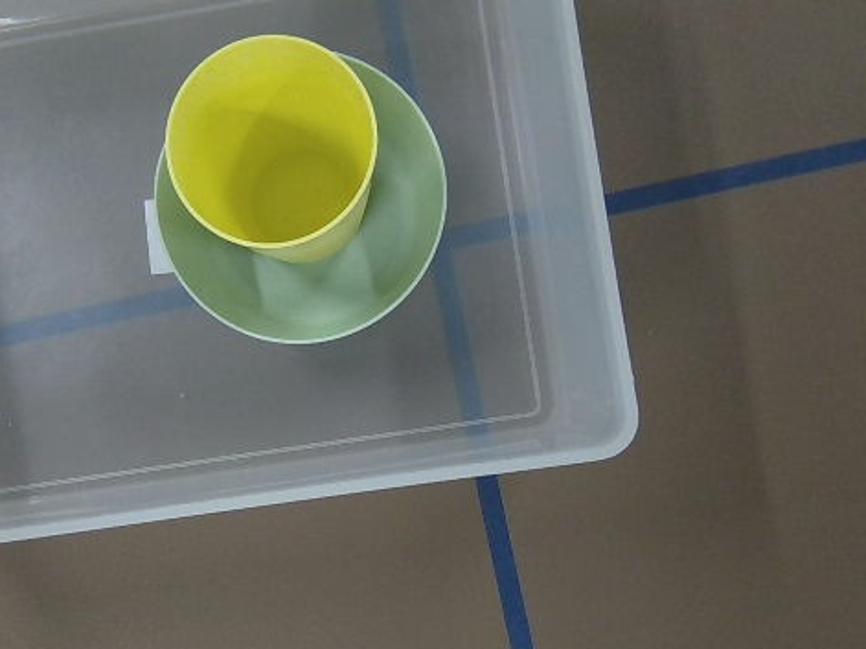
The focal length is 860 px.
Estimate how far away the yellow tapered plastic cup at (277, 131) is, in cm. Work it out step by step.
Real size ≈ 8.8 cm
Endpoints: (237, 244), (310, 43)
Size in pixels = √((310 − 237)² + (244 − 43)²) = 214 px
Distance = focal length × real size ÷ size in pixels = 860 × 8.8 ÷ 214 = 35.4 cm
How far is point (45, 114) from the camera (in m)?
0.40
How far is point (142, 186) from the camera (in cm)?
39.9
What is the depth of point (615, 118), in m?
0.39
